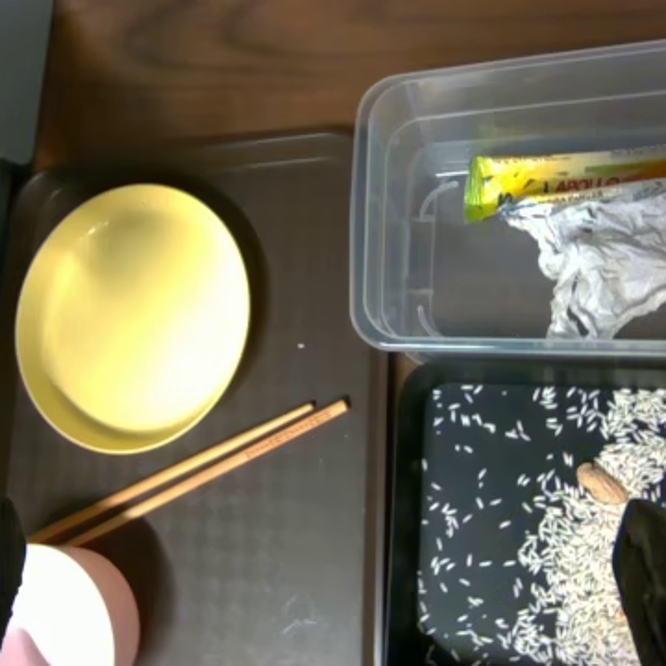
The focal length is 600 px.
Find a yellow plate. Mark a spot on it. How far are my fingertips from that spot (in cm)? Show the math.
Where the fingertips would meet: at (309, 550), depth ≈ 9.5 cm
Yellow plate: at (134, 311), depth ≈ 42.7 cm
Ahead = object depth − fingertip depth = 42.7 − 9.5 = 33.2 cm
Right of the fingertips ≈ -12.6 cm
Down from the fingertips ≈ -4.8 cm
Total distance = √(ahead² + right² + down²) = √(33.2² + (-12.6)² + (-4.8)²) = 35.8 cm
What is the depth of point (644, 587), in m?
0.088
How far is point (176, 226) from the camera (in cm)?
42.1
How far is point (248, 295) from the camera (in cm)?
38.6
